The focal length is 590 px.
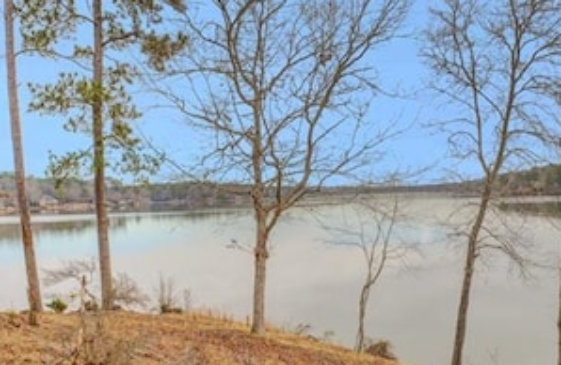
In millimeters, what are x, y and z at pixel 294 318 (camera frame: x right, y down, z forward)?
(494, 3956, 17298)

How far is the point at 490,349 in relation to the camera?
13.6 meters

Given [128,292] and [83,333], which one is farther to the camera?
[128,292]

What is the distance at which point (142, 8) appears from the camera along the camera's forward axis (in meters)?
11.9

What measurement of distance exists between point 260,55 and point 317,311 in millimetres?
9492

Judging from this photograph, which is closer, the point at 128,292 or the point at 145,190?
the point at 145,190

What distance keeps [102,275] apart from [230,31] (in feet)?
18.7

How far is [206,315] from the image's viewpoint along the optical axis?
16.4 meters

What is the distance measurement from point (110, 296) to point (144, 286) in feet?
24.7

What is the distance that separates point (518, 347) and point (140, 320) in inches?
345

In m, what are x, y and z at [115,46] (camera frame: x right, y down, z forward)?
(-3.12, -2.67, 11.99)

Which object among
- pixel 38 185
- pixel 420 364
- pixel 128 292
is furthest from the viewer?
pixel 38 185

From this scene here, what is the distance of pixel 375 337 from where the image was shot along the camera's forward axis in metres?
15.7

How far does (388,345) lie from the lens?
1436 cm

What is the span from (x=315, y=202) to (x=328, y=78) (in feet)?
8.44

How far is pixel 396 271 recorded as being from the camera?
79.3ft

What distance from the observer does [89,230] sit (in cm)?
4078

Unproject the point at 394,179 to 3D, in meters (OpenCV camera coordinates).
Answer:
(2.28, -0.06, 11.38)

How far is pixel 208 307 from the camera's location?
17.7 metres

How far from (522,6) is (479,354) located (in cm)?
803

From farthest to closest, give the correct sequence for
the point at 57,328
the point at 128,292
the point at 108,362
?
the point at 128,292, the point at 57,328, the point at 108,362

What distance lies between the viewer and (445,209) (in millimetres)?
13330

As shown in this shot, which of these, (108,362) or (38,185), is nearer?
(108,362)
